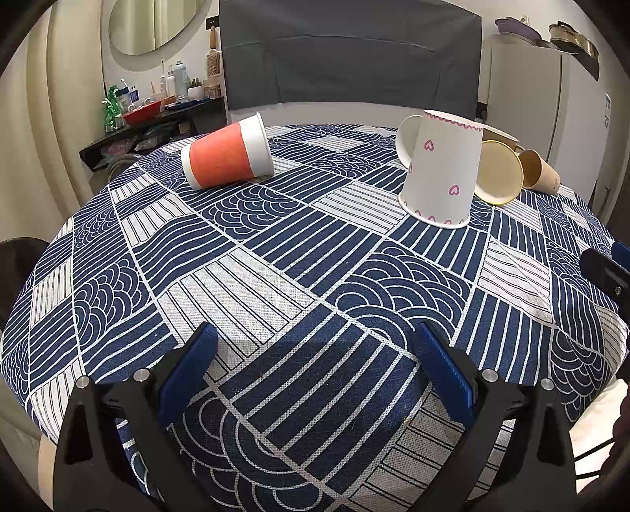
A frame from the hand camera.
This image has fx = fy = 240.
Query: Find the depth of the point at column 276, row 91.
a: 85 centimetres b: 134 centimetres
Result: a: 85 centimetres
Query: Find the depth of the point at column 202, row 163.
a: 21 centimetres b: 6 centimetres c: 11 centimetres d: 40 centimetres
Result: a: 21 centimetres
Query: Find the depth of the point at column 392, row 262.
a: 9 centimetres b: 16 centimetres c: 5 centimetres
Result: b: 16 centimetres
